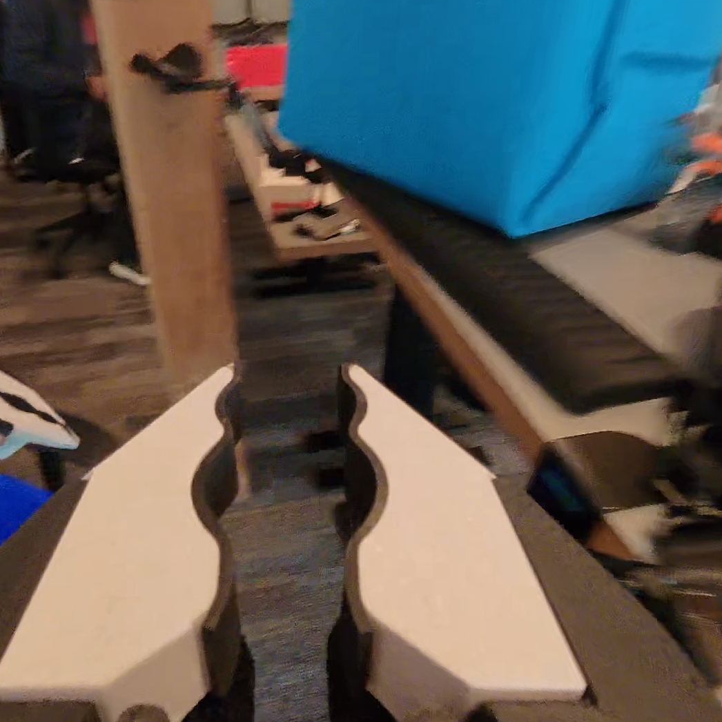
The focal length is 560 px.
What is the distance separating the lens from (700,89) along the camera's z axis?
2.159ft

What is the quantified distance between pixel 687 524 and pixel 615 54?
39.2 centimetres

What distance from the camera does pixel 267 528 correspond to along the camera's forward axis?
5.146 feet

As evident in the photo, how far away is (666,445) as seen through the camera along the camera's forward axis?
1.300ft

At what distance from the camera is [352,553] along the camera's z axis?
0.078 meters

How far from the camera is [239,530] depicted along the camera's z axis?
1551 mm

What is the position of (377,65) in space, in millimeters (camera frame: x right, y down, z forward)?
(9, -297, 622)

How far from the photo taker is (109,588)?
0.067 metres

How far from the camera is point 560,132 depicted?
0.544 m

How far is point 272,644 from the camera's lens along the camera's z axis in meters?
1.285

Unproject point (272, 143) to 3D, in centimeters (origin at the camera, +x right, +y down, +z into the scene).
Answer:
(-15.7, -35.0, 95.8)

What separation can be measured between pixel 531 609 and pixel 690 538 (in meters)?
0.280

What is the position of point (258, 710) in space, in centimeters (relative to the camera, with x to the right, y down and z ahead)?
(-23.7, 80.1, 115.7)

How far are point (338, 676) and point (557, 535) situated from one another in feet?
0.816

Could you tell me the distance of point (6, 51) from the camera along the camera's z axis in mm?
1930
